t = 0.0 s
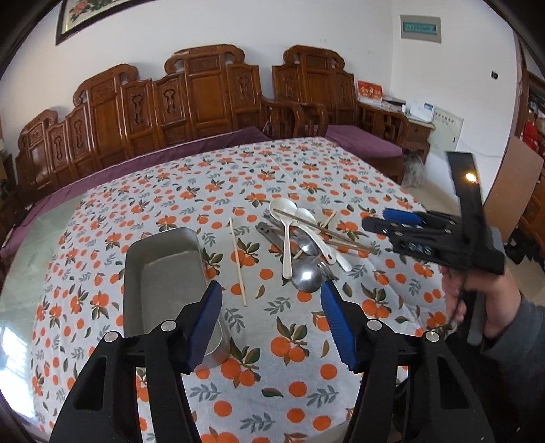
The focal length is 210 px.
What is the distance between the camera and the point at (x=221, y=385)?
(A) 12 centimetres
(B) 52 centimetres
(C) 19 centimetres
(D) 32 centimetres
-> C
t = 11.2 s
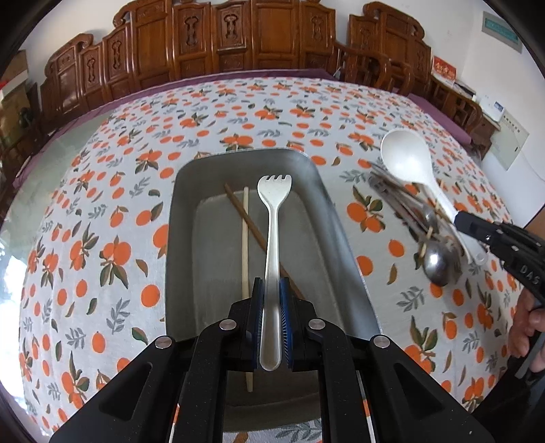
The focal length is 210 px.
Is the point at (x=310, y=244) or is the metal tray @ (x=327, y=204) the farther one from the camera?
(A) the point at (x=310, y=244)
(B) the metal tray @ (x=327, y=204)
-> A
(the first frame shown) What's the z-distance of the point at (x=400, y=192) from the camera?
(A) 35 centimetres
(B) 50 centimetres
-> B
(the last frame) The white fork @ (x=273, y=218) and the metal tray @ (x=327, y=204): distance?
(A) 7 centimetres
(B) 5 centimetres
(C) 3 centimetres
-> B
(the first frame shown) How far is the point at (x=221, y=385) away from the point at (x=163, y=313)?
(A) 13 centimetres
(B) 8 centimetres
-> A
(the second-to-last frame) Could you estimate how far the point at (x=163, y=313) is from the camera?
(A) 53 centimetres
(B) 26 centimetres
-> B
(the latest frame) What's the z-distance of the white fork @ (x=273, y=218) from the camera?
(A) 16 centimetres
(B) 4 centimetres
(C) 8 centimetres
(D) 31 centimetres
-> A
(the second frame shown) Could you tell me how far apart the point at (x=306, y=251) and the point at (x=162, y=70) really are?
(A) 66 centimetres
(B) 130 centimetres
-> B
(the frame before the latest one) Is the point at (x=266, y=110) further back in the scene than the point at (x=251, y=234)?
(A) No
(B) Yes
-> B
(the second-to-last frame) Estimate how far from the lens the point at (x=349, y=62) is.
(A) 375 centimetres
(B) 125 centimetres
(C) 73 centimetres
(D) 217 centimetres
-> B
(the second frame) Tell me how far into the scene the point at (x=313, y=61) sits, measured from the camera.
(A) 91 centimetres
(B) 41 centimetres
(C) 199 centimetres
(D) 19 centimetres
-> A
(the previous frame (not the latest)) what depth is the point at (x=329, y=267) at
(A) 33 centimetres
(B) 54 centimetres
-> A
